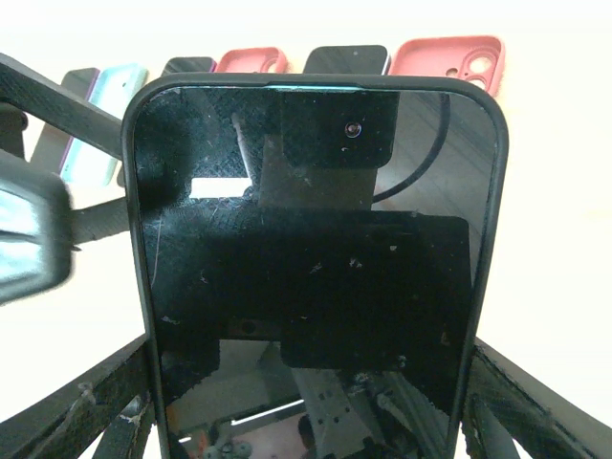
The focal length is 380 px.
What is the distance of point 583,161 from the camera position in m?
0.214

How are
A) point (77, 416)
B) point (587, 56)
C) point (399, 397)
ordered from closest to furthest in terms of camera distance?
1. point (77, 416)
2. point (399, 397)
3. point (587, 56)

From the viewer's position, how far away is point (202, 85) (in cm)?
7.2

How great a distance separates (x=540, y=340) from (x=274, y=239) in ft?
0.610

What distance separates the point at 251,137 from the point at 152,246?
1.25 inches

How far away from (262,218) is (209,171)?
0.047 feet

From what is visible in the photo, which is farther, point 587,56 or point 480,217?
point 587,56

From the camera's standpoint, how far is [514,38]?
25.3 cm

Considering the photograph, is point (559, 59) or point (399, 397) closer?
point (399, 397)

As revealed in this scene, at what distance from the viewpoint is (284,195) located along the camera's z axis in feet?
0.254

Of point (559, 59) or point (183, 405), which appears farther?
point (559, 59)

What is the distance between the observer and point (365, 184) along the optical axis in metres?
0.076

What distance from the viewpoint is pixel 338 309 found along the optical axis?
0.272 ft

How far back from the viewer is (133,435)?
82 millimetres

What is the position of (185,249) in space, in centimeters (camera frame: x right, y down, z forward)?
(-2.5, 0.5, 8.1)

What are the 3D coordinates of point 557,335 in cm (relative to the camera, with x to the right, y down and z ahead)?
(13.3, 5.6, 19.5)

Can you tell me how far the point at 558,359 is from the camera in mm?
192

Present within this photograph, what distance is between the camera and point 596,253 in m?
0.199

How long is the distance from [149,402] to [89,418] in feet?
0.078

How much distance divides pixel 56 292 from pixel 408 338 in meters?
0.397

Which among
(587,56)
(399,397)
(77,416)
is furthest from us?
(587,56)

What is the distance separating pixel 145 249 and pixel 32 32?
2.311 feet

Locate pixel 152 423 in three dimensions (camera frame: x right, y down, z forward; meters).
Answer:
(-0.036, 0.047, 0.090)
